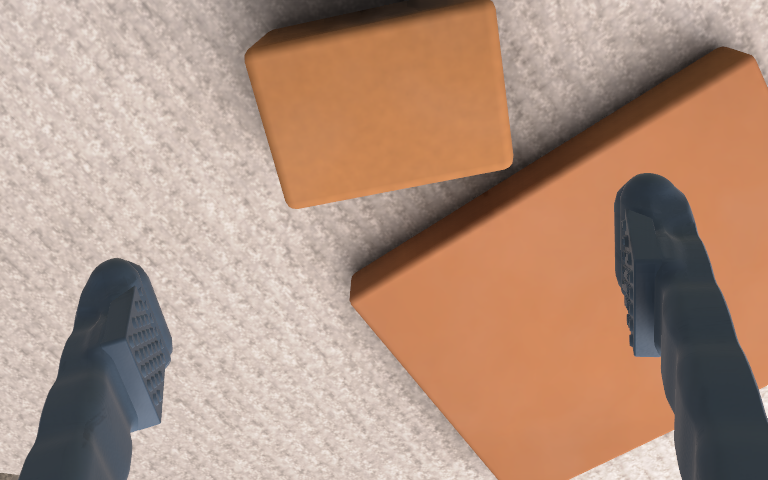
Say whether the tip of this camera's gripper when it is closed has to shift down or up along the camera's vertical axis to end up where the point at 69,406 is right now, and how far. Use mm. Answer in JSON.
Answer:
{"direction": "down", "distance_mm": 25}

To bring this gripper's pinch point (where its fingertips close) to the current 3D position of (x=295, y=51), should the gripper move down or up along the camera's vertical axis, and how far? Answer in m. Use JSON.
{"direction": "up", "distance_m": 0.080}

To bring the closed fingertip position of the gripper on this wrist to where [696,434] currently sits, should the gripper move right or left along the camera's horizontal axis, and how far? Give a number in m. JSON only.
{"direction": "right", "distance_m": 0.047}

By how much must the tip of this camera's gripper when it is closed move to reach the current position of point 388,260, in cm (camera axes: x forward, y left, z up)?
(16.0, -0.3, -0.3)

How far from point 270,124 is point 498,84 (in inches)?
3.65

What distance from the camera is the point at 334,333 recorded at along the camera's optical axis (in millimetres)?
373

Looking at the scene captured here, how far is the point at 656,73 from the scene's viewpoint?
0.308 m

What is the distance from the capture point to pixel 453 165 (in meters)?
0.265

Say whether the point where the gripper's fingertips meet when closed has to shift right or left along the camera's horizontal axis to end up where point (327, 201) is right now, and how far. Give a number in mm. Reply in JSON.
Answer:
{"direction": "left", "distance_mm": 24}

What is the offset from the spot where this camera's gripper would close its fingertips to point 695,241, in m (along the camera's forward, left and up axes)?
(-0.038, -0.069, 0.007)

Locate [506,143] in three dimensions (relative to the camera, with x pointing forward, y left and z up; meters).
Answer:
(0.262, -0.050, 0.040)

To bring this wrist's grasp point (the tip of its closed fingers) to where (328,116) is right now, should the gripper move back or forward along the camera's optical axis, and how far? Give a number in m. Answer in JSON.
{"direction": "forward", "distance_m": 0.079}

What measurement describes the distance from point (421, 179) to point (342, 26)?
0.069m

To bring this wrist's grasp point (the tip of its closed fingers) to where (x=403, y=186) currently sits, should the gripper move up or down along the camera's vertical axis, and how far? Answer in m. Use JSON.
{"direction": "up", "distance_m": 0.030}

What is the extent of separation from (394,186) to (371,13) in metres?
0.074

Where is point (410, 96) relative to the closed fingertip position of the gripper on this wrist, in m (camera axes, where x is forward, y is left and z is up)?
(0.076, -0.011, 0.065)

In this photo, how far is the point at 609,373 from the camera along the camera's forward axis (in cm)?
34.9

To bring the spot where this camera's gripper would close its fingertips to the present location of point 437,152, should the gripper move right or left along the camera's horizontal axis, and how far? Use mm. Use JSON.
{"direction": "right", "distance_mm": 23}

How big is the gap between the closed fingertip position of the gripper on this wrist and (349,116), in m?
0.099

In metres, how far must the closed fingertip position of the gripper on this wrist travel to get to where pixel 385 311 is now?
0.157
